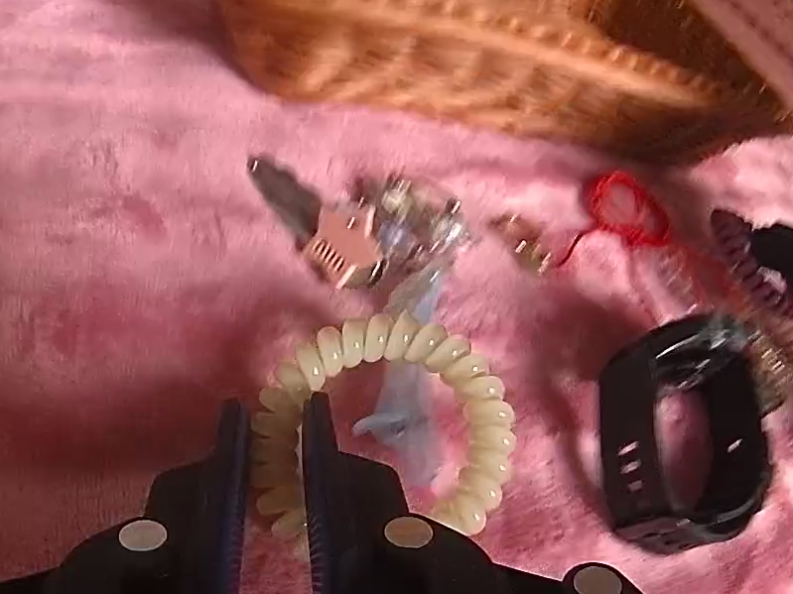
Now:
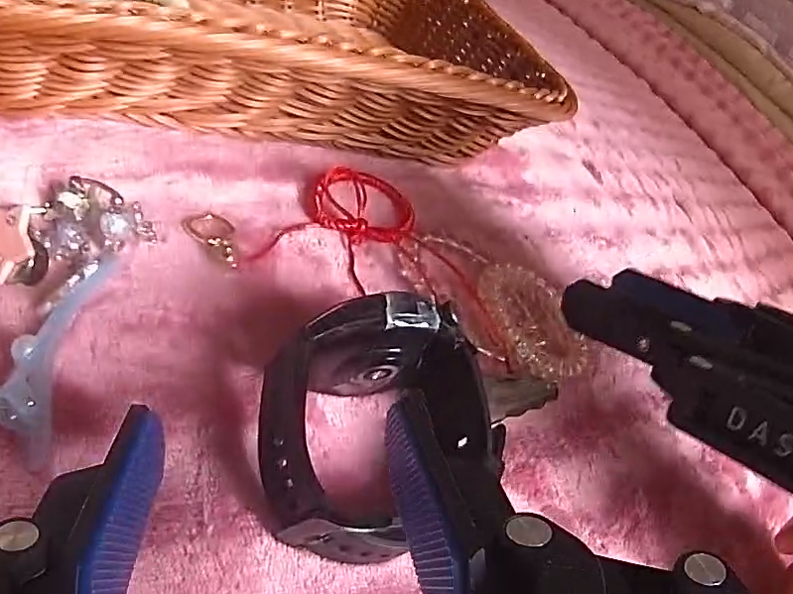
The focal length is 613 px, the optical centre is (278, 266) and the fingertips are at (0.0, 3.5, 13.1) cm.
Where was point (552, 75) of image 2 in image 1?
[770, 90]
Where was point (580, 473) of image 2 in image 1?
out of view
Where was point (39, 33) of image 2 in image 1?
[363, 22]
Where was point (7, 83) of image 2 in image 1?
[303, 68]
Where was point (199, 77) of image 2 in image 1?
[483, 73]
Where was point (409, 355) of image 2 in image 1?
[713, 368]
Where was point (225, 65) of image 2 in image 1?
[509, 63]
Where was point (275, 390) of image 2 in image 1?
[612, 399]
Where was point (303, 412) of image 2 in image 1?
[652, 422]
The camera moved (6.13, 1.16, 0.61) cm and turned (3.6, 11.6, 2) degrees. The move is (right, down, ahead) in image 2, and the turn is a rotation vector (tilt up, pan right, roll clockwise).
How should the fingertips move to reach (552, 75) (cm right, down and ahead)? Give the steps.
Match in image 1: (770, 90)
Lens distortion: too large to triangulate
Depth ~ 26.4 cm
Right of the camera ~ 13.2 cm
Down from the camera ~ -9.2 cm
From the fingertips = (right, down, depth) - fingertips = (13.2, -9.2, 26.4) - (0.0, 3.5, 13.1) = (13.2, -12.7, 13.3) cm
Is that point where the fingertips would close? no
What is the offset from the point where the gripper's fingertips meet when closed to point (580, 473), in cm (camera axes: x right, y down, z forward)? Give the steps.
Match in image 1: out of view, so can't triangulate
Depth ~ 17.4 cm
Right of the camera ~ 9.8 cm
Down from the camera ~ 6.7 cm
From the fingertips = (right, down, depth) - fingertips = (9.8, 6.7, 17.4) - (0.0, 3.5, 13.1) = (9.8, 3.2, 4.3) cm
Is that point where the fingertips would close? no
